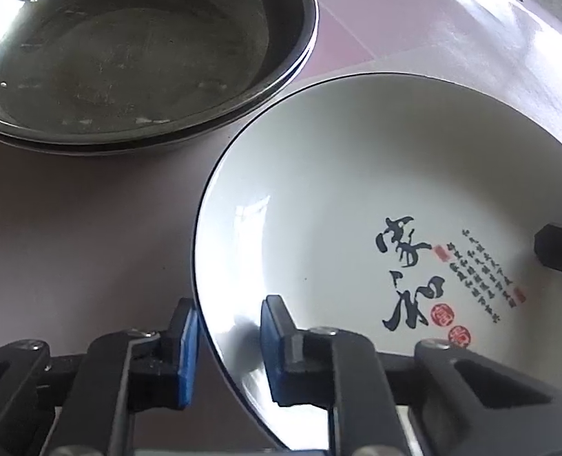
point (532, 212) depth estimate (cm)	21
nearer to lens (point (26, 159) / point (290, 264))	point (290, 264)
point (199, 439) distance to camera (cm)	17
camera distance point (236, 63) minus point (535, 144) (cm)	5
